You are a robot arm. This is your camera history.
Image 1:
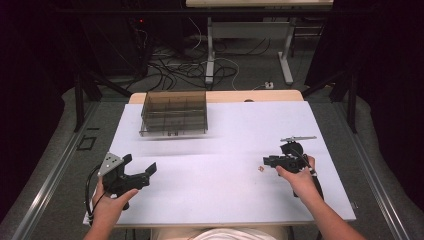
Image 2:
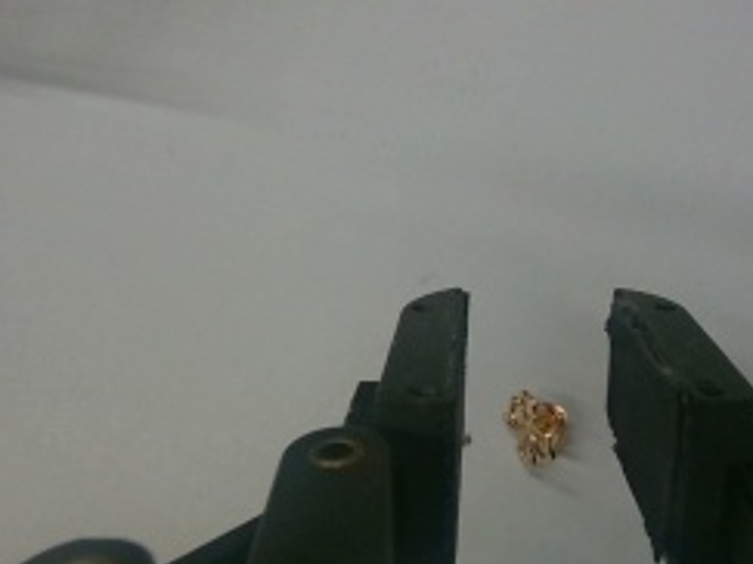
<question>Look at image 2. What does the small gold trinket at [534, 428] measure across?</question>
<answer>1.3 cm</answer>
